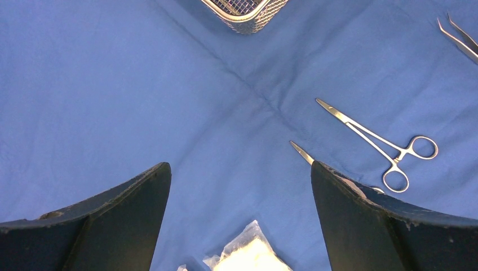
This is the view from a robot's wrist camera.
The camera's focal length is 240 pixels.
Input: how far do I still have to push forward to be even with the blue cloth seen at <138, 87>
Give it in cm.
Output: 17.7 cm
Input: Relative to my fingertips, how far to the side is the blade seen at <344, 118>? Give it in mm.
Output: right 119 mm
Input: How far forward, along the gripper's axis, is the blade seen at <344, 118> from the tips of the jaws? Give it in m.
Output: 0.112 m
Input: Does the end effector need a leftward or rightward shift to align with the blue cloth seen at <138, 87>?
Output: left
